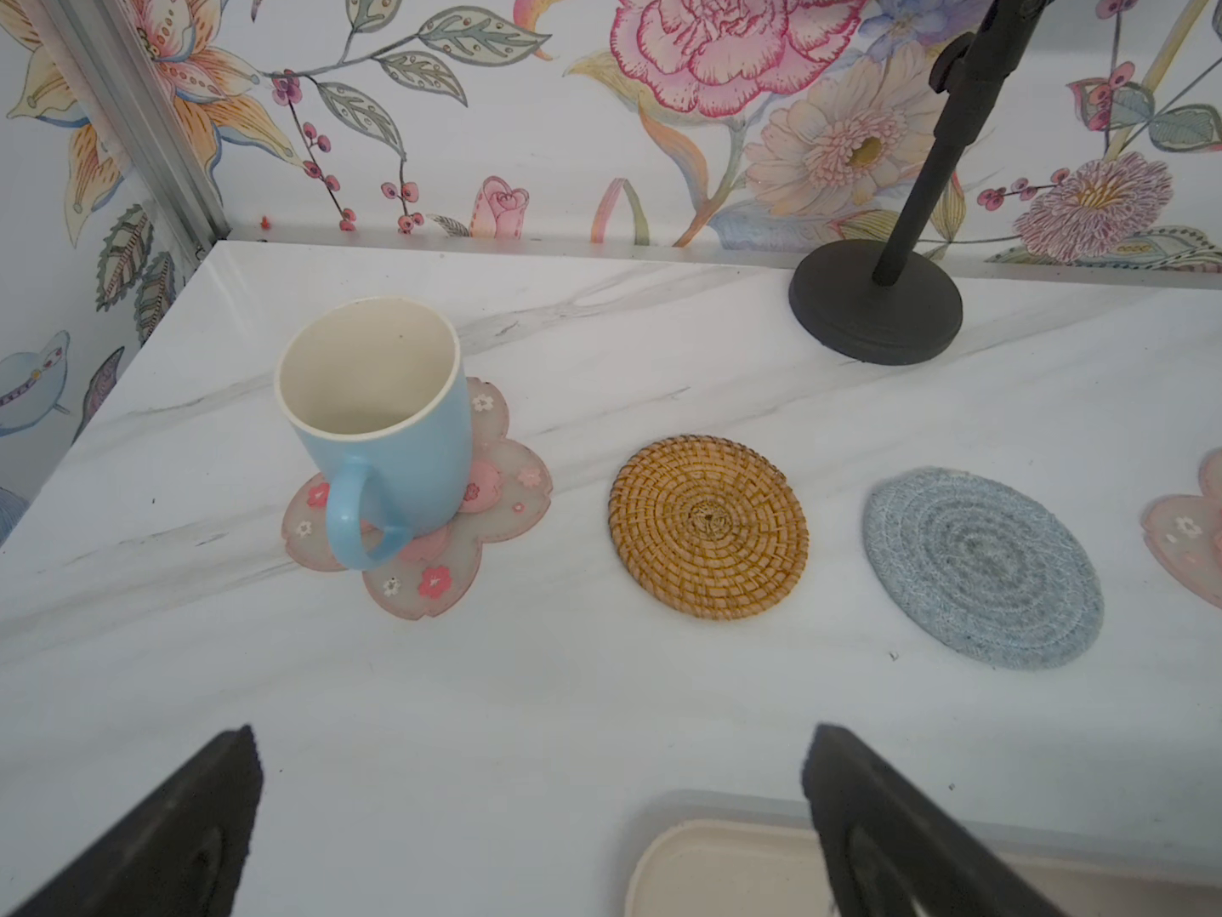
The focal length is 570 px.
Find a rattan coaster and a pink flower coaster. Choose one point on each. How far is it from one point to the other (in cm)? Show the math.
Rattan coaster: at (709, 531), depth ≈ 31.5 cm
Pink flower coaster: at (426, 581), depth ≈ 30.9 cm
Offset in the image plane ≈ 15.6 cm
Depth offset = 31.5 - 30.9 = 0.6 cm
Distance = sqrt(offset in the image plane^2 + depth offset^2) = sqrt(15.6^2 + 0.6^2) = 15.6 cm
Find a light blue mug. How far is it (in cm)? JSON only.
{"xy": [369, 372], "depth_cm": 30.1}
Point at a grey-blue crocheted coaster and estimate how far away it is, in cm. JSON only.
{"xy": [981, 566], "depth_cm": 29.7}
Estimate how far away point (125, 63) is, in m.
0.424
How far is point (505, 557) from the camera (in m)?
0.317
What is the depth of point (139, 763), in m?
0.264
